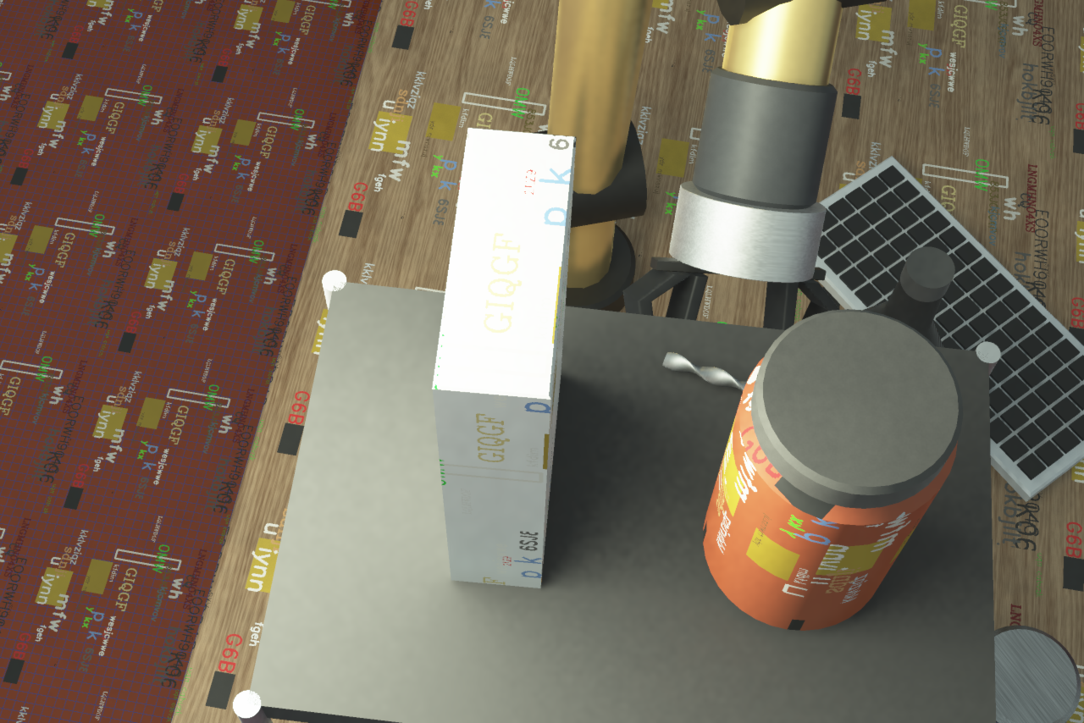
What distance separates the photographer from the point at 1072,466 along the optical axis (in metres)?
1.220

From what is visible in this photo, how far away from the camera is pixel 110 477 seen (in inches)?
80.57

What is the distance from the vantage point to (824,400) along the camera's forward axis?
1.629 feet

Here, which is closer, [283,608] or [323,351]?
[283,608]

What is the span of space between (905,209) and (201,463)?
3.590ft

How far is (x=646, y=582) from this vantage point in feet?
1.999

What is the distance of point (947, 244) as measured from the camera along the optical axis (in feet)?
4.273

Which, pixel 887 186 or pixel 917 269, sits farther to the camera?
pixel 887 186

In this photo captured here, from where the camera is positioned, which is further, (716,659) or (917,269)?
(917,269)

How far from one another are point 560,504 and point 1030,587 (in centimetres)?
67.4

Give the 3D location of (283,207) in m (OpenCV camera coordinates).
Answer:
(-0.374, -0.222, 2.246)

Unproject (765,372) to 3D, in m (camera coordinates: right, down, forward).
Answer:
(0.072, 0.004, 0.501)

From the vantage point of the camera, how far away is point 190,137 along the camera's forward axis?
7.548ft

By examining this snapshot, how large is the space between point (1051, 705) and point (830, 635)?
49.6 centimetres

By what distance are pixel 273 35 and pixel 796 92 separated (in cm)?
171.6

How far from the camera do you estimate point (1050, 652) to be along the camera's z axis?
41.03 inches

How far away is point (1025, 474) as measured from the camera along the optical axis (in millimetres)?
1207

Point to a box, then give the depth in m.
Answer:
[503, 352], 0.464 m
